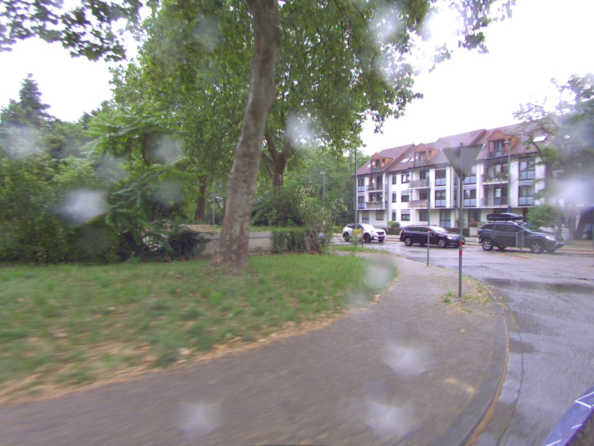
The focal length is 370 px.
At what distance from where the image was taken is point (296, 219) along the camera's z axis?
17.8 metres

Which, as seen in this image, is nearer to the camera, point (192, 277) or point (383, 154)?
point (192, 277)

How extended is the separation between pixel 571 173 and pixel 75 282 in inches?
1474

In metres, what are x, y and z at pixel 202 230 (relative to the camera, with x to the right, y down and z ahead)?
(-3.89, 0.30, 15.08)

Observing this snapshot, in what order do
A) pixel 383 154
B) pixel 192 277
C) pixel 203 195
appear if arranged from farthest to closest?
1. pixel 383 154
2. pixel 203 195
3. pixel 192 277

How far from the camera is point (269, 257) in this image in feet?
42.8

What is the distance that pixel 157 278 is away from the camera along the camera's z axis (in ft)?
23.6

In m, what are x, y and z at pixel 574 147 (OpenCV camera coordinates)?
(22.75, -5.92, 30.48)

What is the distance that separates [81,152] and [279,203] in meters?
8.58

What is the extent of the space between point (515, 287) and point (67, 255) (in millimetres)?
12292

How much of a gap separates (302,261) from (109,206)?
19.7ft

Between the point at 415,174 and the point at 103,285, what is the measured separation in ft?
168

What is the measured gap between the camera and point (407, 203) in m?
54.3

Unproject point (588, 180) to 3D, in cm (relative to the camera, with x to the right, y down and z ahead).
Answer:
(2362, -328, 3018)

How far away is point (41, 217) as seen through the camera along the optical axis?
979cm

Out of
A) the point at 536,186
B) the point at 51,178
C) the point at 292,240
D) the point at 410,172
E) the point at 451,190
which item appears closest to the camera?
the point at 51,178

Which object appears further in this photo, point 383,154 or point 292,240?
point 383,154

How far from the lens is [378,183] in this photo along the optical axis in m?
59.7

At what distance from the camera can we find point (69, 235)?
36.0 feet

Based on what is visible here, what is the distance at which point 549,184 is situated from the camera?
38.7 m

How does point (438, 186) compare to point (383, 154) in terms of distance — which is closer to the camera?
point (438, 186)

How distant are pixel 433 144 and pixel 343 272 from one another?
47.0 metres

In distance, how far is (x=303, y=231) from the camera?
51.6 feet
